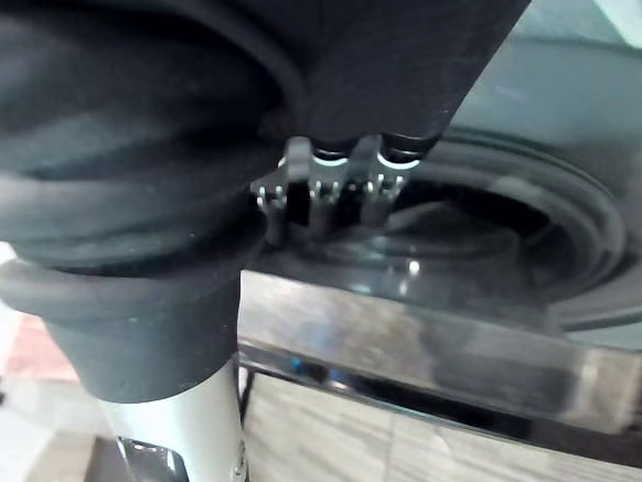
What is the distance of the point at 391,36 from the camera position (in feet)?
0.21

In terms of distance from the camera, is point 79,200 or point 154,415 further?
point 154,415

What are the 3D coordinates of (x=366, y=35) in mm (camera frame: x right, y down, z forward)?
(8, -37, 63)

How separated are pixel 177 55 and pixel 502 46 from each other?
10.3 centimetres

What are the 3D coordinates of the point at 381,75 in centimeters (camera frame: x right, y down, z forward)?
(1.3, -3.5, 7.3)

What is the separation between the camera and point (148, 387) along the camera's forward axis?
65 mm

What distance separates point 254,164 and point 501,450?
69.5 centimetres

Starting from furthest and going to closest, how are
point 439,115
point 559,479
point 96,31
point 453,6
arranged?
point 559,479 > point 439,115 > point 453,6 > point 96,31

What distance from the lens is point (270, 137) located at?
0.212 feet

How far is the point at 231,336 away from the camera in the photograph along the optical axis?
7.5 cm

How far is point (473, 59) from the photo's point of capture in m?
0.07

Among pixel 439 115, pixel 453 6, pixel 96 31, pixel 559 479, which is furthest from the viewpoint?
pixel 559 479

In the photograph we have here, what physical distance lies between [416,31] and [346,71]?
1.4 cm

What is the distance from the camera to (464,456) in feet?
1.98

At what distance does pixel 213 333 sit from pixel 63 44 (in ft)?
0.17

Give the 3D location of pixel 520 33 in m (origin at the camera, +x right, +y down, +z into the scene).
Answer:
(0.058, -0.060, 0.101)

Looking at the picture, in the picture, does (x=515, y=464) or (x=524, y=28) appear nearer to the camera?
(x=524, y=28)

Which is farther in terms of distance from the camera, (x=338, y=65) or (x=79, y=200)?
(x=338, y=65)

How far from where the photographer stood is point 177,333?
6.2cm

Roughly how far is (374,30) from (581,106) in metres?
0.09

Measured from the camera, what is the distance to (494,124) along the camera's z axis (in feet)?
0.40

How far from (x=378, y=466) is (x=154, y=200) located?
0.90 metres

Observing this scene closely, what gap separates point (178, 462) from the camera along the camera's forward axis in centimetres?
7.4
